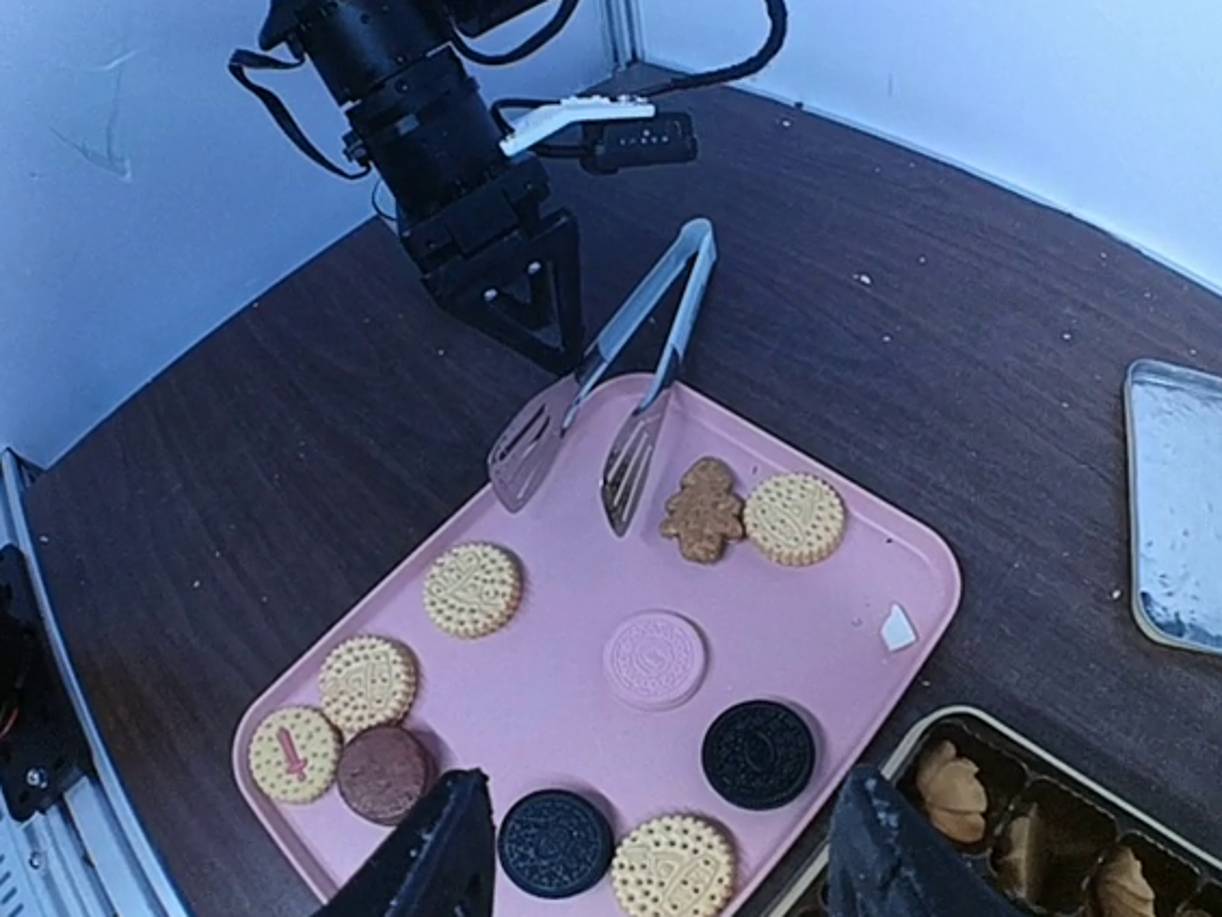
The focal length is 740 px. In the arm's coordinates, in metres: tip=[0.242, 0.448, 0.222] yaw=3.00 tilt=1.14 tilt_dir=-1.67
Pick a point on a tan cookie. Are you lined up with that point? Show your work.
Tan cookie: at (671, 870)
Going straight down, the gripper lands at: (712, 895)
Error right in the picture ≈ -0.016 m
Error up in the picture ≈ 0.011 m
Picture right, in the arm's axes = (cos(yaw), sin(yaw)) = (cos(3.00), sin(3.00)) = (-0.990, 0.141)
Picture up, in the arm's axes = (-sin(yaw), cos(yaw)) = (-0.141, -0.990)
Move = error right × picture right + error up × picture up = -0.016 × (-0.990, 0.141) + 0.011 × (-0.141, -0.990) = (0.014, -0.013) m
Target = tip + move = (0.242, 0.448) + (0.014, -0.013) = (0.256, 0.435) m
Length of the move = √(0.014² + (-0.013)²) = 0.019 m
Lined up (within 0.02 m)? 0.019 < 0.02, so yes
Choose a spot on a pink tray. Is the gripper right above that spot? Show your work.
Pink tray: at (517, 703)
Going straight down, the gripper lands at: (712, 895)
Error right in the picture ≈ -0.083 m
Error up in the picture ≈ 0.086 m
Picture right, in the arm's axes = (cos(yaw), sin(yaw)) = (cos(3.00), sin(3.00)) = (-0.990, 0.141)
Picture up, in the arm's axes = (-sin(yaw), cos(yaw)) = (-0.141, -0.990)
Move = error right × picture right + error up × picture up = -0.083 × (-0.990, 0.141) + 0.086 × (-0.141, -0.990) = (0.070, -0.097) m
Target = tip + move = (0.242, 0.448) + (0.070, -0.097) = (0.312, 0.351) m
Length of the move = √(0.070² + (-0.097)²) = 0.120 m
Lined up (within 0.02 m)? 0.120 ≥ 0.02, so no
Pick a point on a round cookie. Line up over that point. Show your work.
Round cookie: at (293, 753)
Going straight down, the gripper lands at: (712, 895)
Error right in the picture ≈ -0.188 m
Error up in the picture ≈ 0.054 m
Picture right, in the arm's axes = (cos(yaw), sin(yaw)) = (cos(3.00), sin(3.00)) = (-0.990, 0.141)
Picture up, in the arm's axes = (-sin(yaw), cos(yaw)) = (-0.141, -0.990)
Move = error right × picture right + error up × picture up = -0.188 × (-0.990, 0.141) + 0.054 × (-0.141, -0.990) = (0.179, -0.080) m
Target = tip + move = (0.242, 0.448) + (0.179, -0.080) = (0.421, 0.368) m
Length of the move = √(0.179² + (-0.080)²) = 0.196 m
Lined up already (within 0.02 m)? 0.196 ≥ 0.02, so no
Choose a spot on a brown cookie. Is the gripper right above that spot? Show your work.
Brown cookie: at (701, 513)
Going straight down, the gripper lands at: (712, 895)
Error right in the picture ≈ 0.002 m
Error up in the picture ≈ 0.175 m
Picture right, in the arm's axes = (cos(yaw), sin(yaw)) = (cos(3.00), sin(3.00)) = (-0.990, 0.141)
Picture up, in the arm's axes = (-sin(yaw), cos(yaw)) = (-0.141, -0.990)
Move = error right × picture right + error up × picture up = 0.002 × (-0.990, 0.141) + 0.175 × (-0.141, -0.990) = (-0.027, -0.173) m
Target = tip + move = (0.242, 0.448) + (-0.027, -0.173) = (0.215, 0.275) m
Length of the move = √((-0.027)² + (-0.173)²) = 0.175 m
Lined up (within 0.02 m)? 0.175 ≥ 0.02, so no
